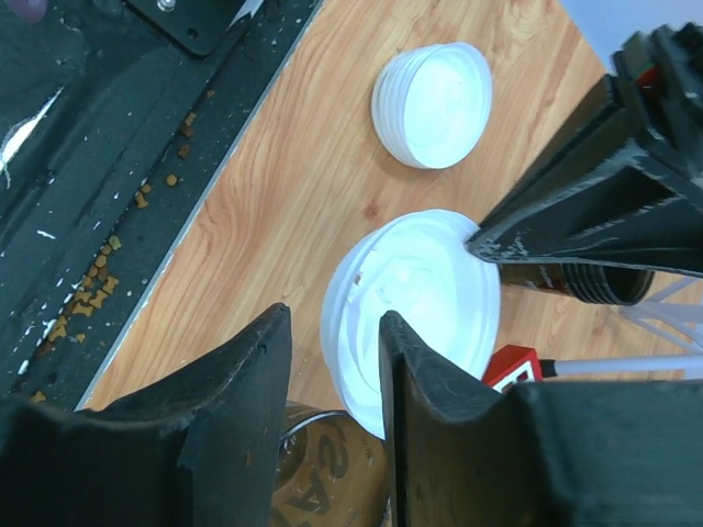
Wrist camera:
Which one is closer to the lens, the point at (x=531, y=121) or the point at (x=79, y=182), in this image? The point at (x=79, y=182).
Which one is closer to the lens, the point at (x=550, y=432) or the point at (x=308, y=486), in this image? The point at (x=550, y=432).
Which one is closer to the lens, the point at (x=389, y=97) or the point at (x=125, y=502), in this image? The point at (x=125, y=502).
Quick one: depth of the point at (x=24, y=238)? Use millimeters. 249 mm.
